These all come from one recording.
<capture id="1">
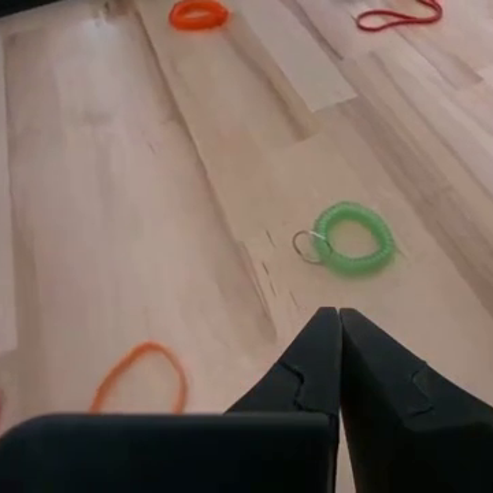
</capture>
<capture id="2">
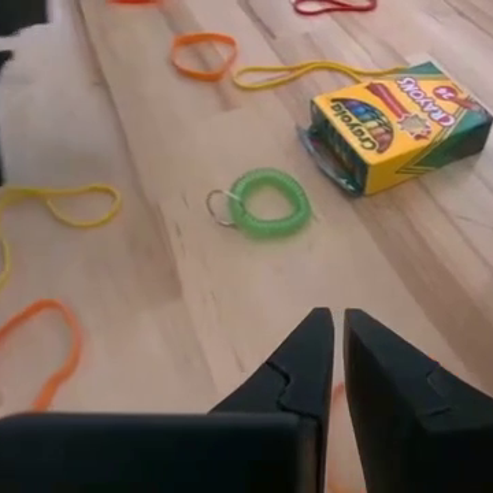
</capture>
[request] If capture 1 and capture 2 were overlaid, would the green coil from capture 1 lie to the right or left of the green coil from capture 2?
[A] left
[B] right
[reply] [B]
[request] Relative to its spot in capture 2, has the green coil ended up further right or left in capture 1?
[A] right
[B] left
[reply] [A]
